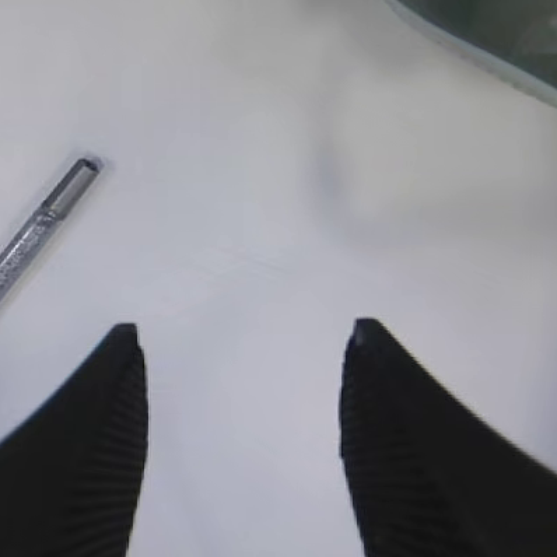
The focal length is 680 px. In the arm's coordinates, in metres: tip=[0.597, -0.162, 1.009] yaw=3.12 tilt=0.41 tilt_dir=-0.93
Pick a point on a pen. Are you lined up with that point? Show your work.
Pen: at (39, 228)
Spot straight below the gripper: (346, 202)
Offset right in the picture ≈ -0.158 m
Offset up in the picture ≈ -0.017 m
Picture right, in the arm's axes = (cos(yaw), sin(yaw)) = (cos(3.12), sin(3.12)) = (-1.000, 0.022)
Picture up, in the arm's axes = (-sin(yaw), cos(yaw)) = (-0.022, -1.000)
Move = offset right × picture right + offset up × picture up = -0.158 × (-1.000, 0.022) + (-0.017) × (-0.022, -1.000) = (0.158, 0.014) m
New position = tip + move = (0.597, -0.162) + (0.158, 0.014) = (0.755, -0.148) m
Length of the move = √(0.158² + 0.014²) = 0.159 m
Lined up (within 0.02 m)? 0.159 ≥ 0.02, so no
